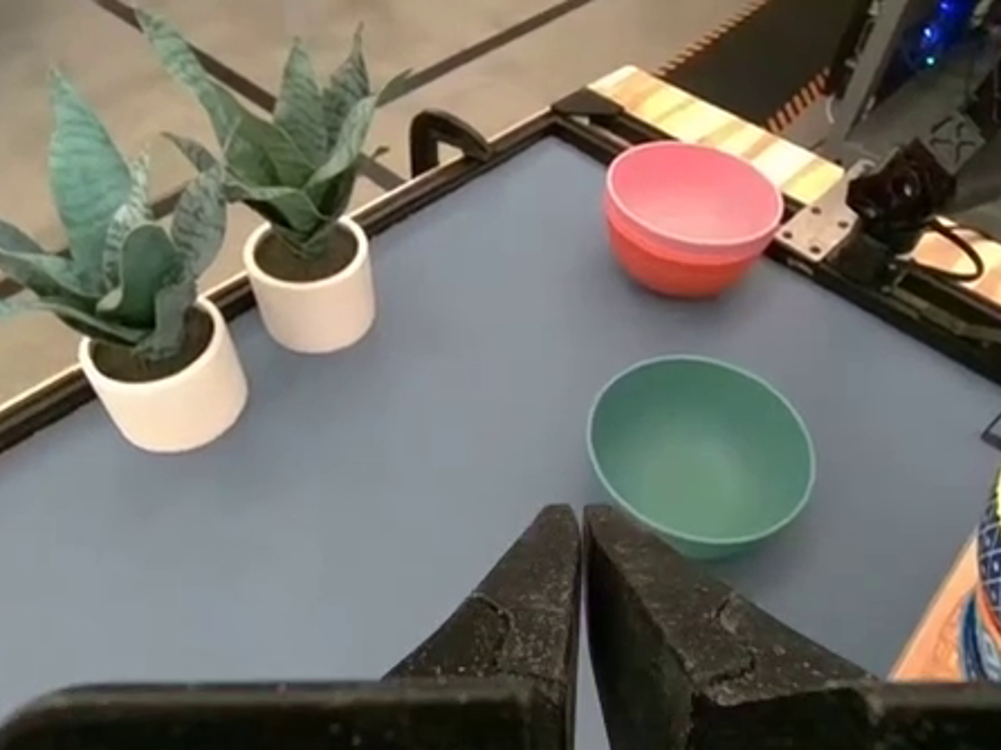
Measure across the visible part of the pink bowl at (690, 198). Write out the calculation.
Real span: about 15.1 cm
Opposite edges: (607, 189), (781, 209)
Apparent span = sqrt((781 - 607)^2 + (209 - 189)^2) = 175 px
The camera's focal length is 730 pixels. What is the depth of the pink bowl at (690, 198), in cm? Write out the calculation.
Distance from the camera = focal length * real span / apparent span = 730 * 15.1 / 175 = 63.0 cm
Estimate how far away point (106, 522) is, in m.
0.496
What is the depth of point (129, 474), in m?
0.520
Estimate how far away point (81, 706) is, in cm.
3.5
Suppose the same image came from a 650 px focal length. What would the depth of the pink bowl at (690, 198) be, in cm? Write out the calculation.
Distance from the camera = focal length * real span / apparent span = 650 * 15.1 / 175 = 56.1 cm
